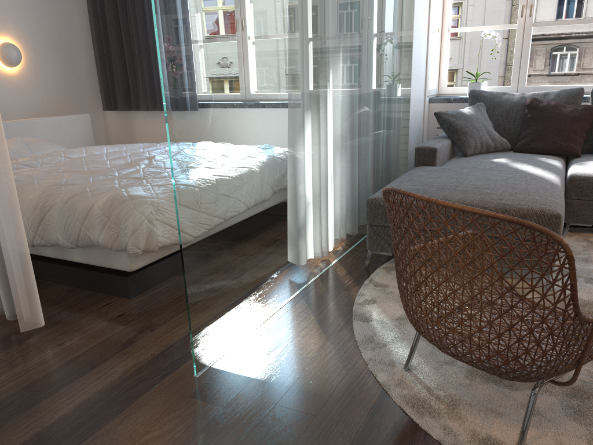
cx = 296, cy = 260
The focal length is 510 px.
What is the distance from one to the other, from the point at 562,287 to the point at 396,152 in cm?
276

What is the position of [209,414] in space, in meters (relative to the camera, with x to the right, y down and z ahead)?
(-0.29, 0.51, 1.69)

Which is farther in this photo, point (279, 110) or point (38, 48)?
point (38, 48)

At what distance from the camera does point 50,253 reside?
9.04 ft

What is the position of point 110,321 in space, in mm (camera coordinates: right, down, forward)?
(-858, 278, 2367)

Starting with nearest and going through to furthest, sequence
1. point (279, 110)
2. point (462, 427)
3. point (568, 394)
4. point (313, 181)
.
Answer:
point (462, 427)
point (568, 394)
point (279, 110)
point (313, 181)

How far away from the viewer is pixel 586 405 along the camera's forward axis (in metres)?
1.66

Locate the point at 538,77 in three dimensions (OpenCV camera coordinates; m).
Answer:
(25.17, -19.01, 53.19)

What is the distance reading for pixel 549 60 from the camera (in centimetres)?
5220

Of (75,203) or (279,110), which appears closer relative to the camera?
(279,110)

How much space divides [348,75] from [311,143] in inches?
23.3

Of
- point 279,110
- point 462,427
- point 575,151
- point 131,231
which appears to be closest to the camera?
point 462,427

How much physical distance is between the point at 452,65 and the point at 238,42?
203 ft

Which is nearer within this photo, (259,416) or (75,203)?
(259,416)

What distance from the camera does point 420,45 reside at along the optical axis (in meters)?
4.06

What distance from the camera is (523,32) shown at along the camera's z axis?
4332mm

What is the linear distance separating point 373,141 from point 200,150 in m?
1.84

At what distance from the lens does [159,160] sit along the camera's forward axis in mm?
3276

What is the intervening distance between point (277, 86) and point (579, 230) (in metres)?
2.38

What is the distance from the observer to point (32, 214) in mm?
2574

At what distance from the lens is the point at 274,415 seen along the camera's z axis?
1676 millimetres

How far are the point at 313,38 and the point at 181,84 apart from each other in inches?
39.7

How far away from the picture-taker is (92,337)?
2223 mm
